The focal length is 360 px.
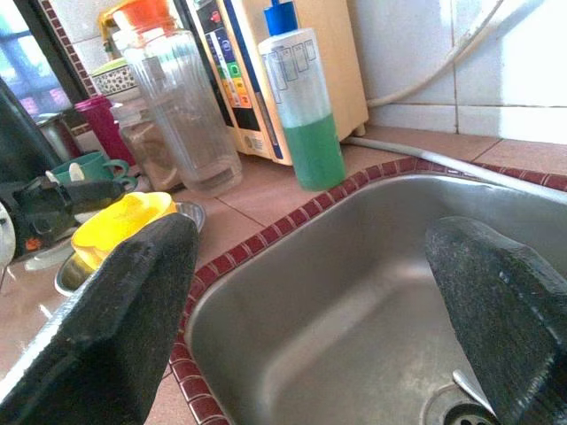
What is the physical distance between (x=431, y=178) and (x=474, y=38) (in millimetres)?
149

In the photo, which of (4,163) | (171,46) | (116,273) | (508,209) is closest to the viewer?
(116,273)

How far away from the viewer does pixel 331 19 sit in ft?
1.418

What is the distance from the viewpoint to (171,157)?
0.499 m

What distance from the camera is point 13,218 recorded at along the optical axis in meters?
0.290

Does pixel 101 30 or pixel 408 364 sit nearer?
pixel 408 364

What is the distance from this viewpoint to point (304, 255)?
39.2 cm

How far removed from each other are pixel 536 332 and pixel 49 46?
103.3cm

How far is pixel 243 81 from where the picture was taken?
0.441 metres

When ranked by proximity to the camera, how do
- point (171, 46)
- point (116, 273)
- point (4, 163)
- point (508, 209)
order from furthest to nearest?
point (4, 163) → point (171, 46) → point (508, 209) → point (116, 273)

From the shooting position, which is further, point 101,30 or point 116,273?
point 101,30

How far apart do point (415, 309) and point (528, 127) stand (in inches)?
9.21

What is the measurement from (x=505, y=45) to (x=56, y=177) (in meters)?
0.561

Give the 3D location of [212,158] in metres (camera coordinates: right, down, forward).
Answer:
(-0.097, -0.067, 0.482)

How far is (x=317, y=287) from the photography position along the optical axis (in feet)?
1.348

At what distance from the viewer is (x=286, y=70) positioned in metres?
0.355

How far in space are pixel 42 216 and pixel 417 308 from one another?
0.403 m

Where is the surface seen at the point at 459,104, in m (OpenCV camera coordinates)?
(0.209, -0.122, 0.421)

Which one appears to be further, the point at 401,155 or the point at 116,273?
the point at 401,155

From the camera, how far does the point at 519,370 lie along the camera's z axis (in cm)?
6.5

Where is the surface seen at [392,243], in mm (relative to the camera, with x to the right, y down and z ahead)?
(135, 44, 441)

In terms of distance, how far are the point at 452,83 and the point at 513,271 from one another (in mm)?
411

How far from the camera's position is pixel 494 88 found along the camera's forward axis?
38.0 centimetres
